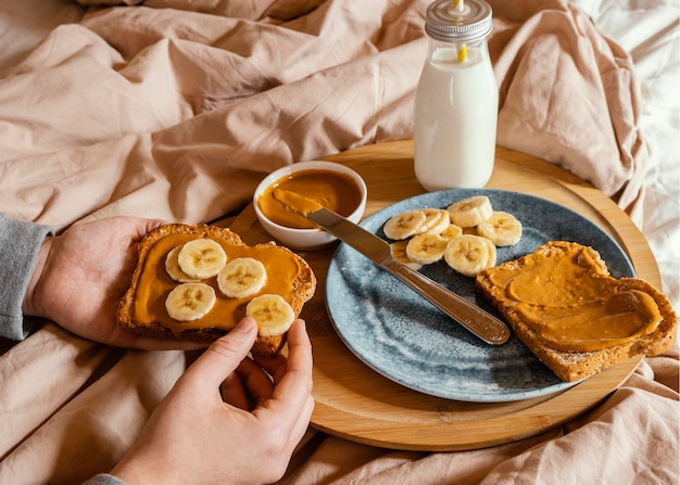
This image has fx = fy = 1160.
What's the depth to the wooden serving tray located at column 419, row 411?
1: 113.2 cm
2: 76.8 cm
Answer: 2
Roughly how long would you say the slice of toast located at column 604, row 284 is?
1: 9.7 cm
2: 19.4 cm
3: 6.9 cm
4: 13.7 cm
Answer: 4
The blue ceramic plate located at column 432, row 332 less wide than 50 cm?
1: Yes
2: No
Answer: 1
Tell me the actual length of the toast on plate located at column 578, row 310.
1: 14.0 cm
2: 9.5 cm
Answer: 1
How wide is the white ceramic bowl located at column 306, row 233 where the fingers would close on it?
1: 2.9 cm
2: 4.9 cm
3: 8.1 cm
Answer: 3
